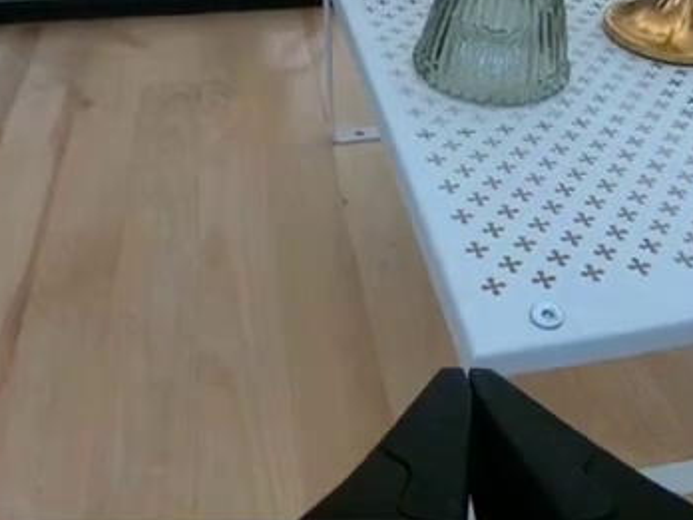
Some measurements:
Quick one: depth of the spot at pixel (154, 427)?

About 0.313 metres

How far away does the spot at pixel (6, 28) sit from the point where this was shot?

About 0.618 metres

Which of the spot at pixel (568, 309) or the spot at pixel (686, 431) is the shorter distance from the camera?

The spot at pixel (568, 309)

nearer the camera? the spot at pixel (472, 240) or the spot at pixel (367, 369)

The spot at pixel (472, 240)

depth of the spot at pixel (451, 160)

About 0.232 metres

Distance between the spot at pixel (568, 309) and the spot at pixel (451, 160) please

About 0.077 metres

